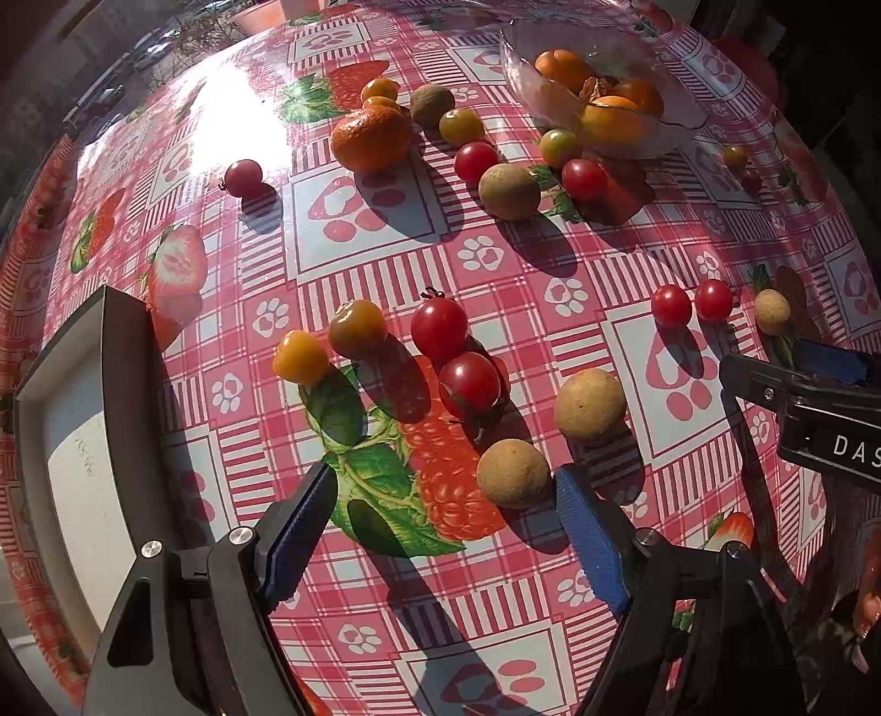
What gripper opening do I need for the round tan-brown fruit near (512, 471) (inches)? A rough figure will do. Leave out the unit.

1

What distance separates the orange near (368, 140) from the camera (inches)? A rough figure will do. Leave out the unit.

5

